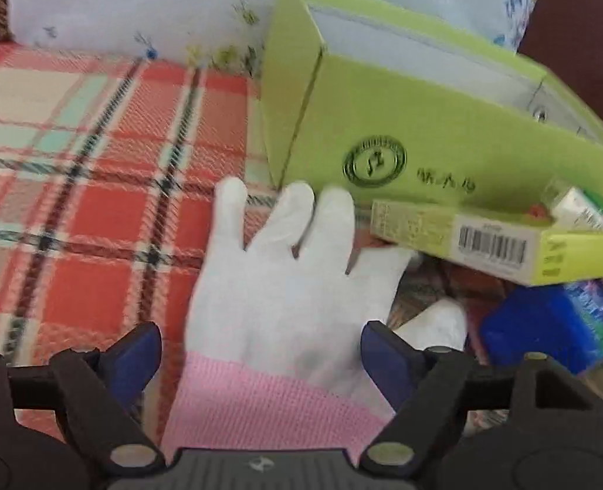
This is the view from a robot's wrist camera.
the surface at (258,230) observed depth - 0.215 metres
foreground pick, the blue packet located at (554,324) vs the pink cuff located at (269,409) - the pink cuff
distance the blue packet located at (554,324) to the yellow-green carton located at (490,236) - 0.058 metres
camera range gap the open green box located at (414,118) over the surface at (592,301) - 0.038 metres
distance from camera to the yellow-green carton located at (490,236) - 0.156 metres
